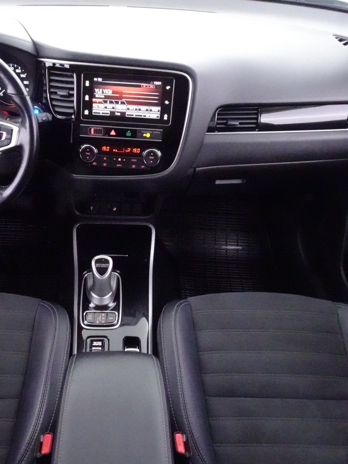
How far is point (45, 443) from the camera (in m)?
0.762
